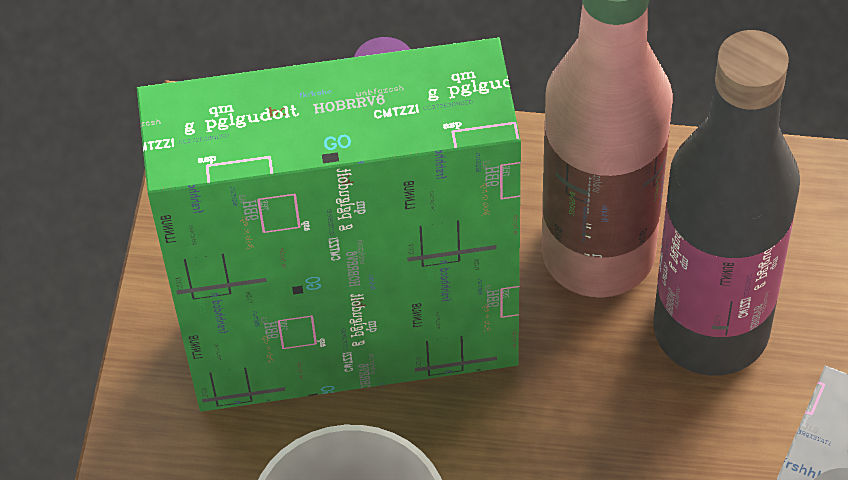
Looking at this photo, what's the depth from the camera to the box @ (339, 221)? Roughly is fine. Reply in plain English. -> The box @ (339, 221) appears at a camera distance of 104 cm.
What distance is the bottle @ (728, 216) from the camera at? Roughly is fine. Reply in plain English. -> As far as I can tell, the bottle @ (728, 216) is 106 cm from the camera.
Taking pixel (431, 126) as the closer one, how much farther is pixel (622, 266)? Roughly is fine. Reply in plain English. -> The distance from the camera to pixel (622, 266) exceeds that to pixel (431, 126) by 17 cm.
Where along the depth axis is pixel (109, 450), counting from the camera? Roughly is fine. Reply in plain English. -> Pixel (109, 450) sits 117 cm from the camera.
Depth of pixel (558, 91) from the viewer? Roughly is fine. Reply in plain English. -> Pixel (558, 91) lies at roughly 109 cm from the camera.
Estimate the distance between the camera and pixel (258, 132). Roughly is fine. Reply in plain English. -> The depth of pixel (258, 132) is 102 cm.
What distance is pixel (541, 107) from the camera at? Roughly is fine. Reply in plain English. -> Relative to the camera, pixel (541, 107) sits at a depth of 235 cm.
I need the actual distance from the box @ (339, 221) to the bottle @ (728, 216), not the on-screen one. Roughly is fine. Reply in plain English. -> The bottle @ (728, 216) lies at a distance from the box @ (339, 221) of about 18 cm.
